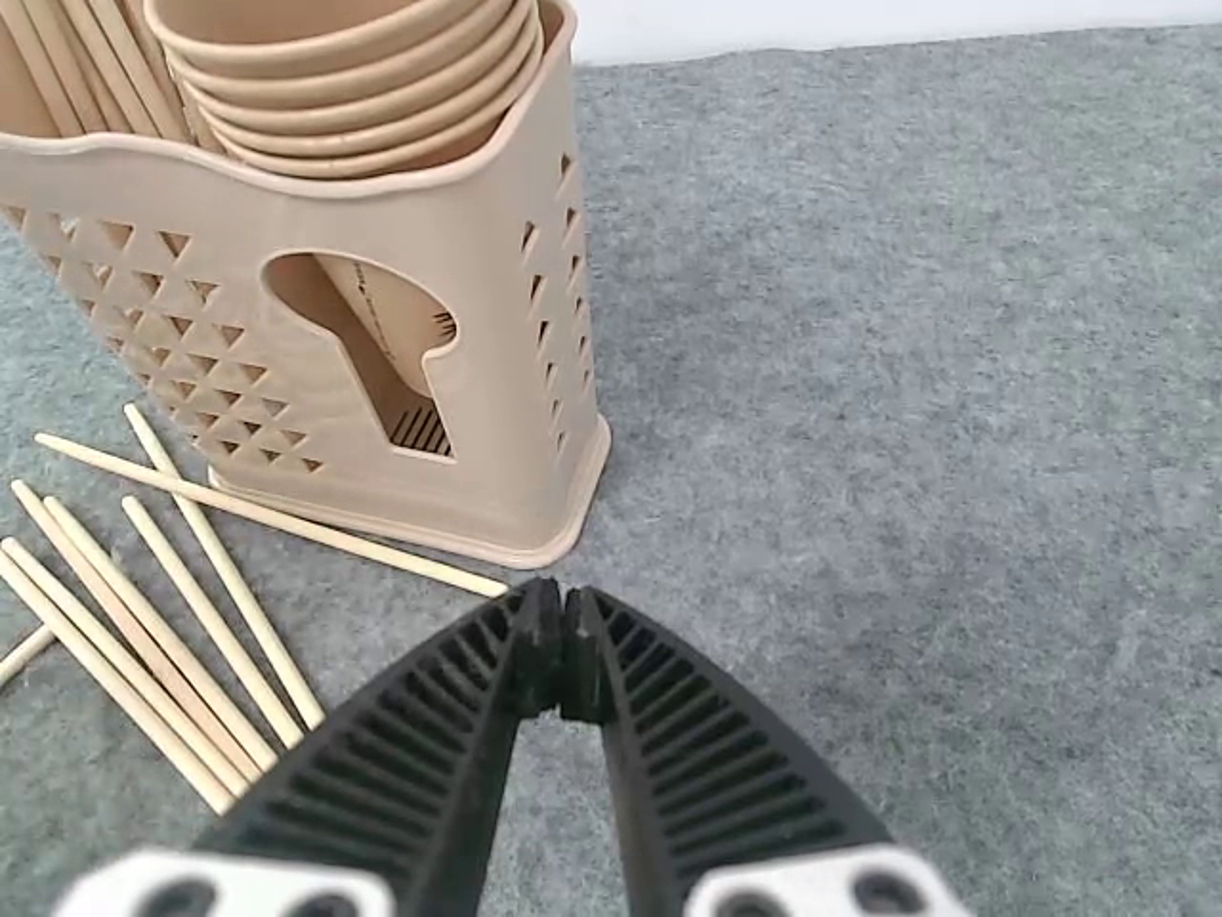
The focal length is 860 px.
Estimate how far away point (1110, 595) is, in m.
0.278
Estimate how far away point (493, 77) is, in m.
0.171
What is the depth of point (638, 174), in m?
0.420
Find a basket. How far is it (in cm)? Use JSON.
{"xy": [480, 344], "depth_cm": 20.8}
